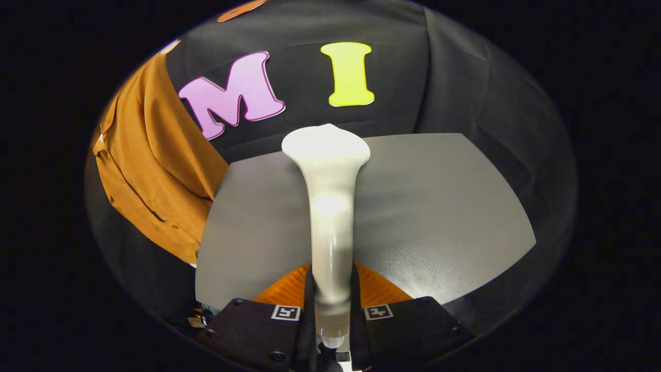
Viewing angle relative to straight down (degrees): 39°
